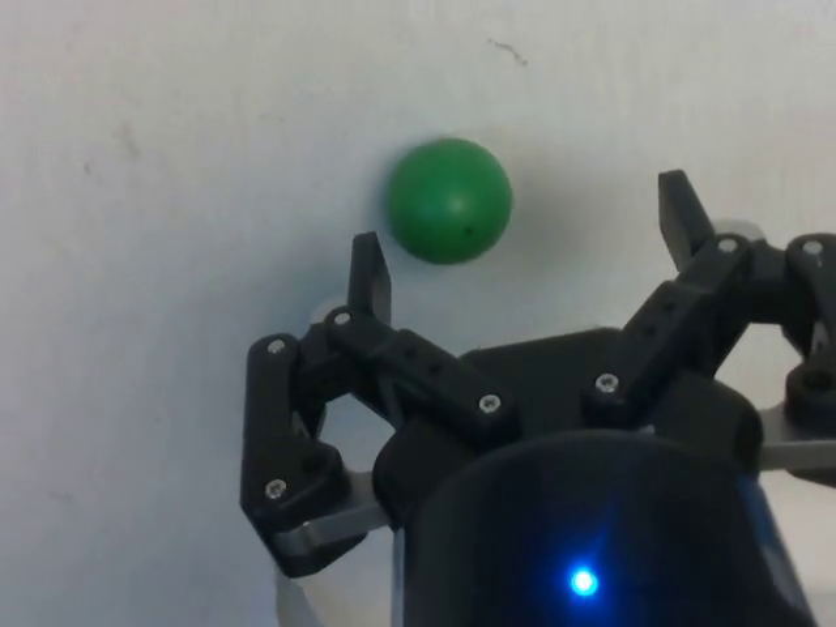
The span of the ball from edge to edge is 43 millimeters.
